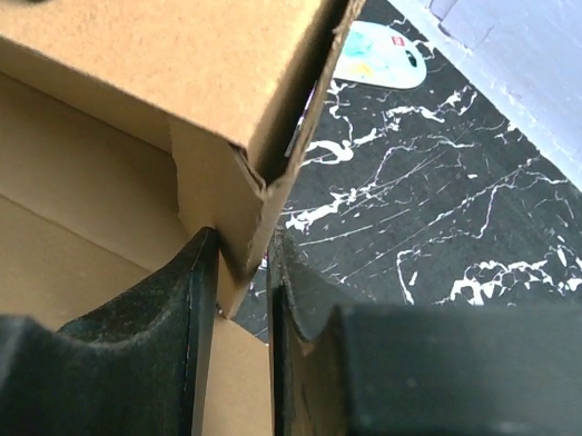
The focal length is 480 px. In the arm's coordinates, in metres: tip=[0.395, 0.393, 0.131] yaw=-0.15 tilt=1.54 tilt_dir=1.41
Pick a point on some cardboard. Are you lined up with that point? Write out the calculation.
Cardboard: at (30, 138)
Spot straight below the gripper: (240, 236)
Gap right in the image ~ -0.086 m
Gap up in the image ~ 0.076 m
Image right, in the arm's axes = (cos(yaw), sin(yaw)) = (cos(-0.15), sin(-0.15)) = (0.989, -0.149)
Image up, in the arm's axes = (-sin(yaw), cos(yaw)) = (0.149, 0.989)
Move = gap right * image right + gap up * image up = -0.086 * (0.989, -0.149) + 0.076 * (0.149, 0.989) = (-0.074, 0.088) m
Goal = tip + move = (0.395, 0.393) + (-0.074, 0.088) = (0.321, 0.481) m
Distance to move = sqrt((-0.074)**2 + 0.088**2) = 0.115 m
Lined up (within 0.02 m)? 0.115 >= 0.02, so no
